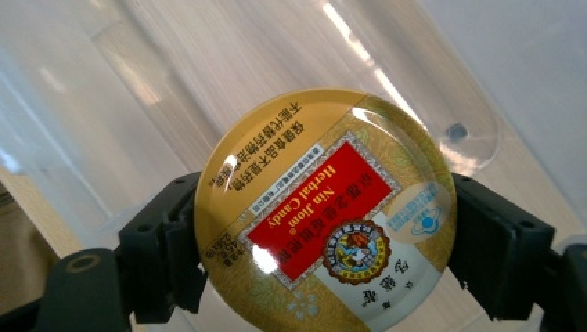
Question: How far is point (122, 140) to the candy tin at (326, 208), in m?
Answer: 0.167 metres

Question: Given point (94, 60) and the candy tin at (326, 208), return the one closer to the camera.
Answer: The candy tin at (326, 208)

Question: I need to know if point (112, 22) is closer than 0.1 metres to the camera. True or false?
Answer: False

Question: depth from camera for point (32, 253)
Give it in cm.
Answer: 21.7 centimetres

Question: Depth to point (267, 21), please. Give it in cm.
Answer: 18.7 centimetres

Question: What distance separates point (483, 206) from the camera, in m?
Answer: 0.072 metres

